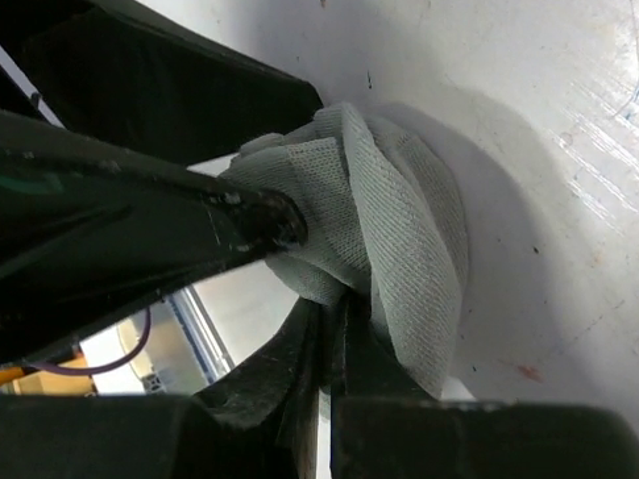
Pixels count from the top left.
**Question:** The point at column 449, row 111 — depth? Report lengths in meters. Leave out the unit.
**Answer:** 0.106

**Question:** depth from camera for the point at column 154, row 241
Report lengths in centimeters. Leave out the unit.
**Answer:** 11.2

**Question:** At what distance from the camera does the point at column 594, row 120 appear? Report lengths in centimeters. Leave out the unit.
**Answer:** 7.9

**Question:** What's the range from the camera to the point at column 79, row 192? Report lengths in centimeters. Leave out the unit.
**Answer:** 10.2

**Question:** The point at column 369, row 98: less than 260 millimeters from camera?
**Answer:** yes

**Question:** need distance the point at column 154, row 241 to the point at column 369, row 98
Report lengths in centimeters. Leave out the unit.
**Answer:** 6.2

